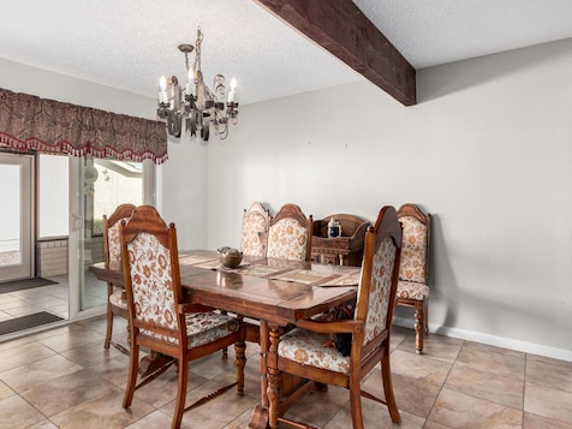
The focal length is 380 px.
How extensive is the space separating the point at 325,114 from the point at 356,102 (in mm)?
362

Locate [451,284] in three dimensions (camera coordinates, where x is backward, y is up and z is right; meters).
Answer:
(-3.42, -0.61, 1.43)

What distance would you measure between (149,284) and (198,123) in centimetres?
104

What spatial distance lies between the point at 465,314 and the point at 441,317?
0.20 metres

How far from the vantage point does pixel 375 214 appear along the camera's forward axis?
378 cm

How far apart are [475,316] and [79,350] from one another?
3.27m

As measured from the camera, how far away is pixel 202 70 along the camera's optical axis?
133 inches

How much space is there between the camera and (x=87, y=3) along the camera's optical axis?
2.18m

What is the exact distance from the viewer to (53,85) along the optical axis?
3.35m

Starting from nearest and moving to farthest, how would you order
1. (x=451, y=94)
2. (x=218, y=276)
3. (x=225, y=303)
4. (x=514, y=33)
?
(x=225, y=303)
(x=218, y=276)
(x=514, y=33)
(x=451, y=94)

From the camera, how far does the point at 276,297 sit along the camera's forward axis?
72.8 inches

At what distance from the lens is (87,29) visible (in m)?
2.53

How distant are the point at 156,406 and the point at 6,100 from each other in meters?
2.68

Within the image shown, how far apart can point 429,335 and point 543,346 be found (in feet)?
2.66

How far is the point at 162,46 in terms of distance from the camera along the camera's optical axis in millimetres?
2833

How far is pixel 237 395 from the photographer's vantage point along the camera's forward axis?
7.53ft

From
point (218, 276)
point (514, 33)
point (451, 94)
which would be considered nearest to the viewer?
point (218, 276)

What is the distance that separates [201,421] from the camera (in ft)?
6.68

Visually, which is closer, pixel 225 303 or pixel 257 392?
pixel 225 303

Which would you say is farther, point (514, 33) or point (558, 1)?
point (514, 33)

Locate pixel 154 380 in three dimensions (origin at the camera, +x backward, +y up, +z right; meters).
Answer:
(-2.50, -1.10, -0.88)

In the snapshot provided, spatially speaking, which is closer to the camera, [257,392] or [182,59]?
[257,392]

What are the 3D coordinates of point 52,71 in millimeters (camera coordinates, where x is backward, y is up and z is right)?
(-3329, 1319, -2156)
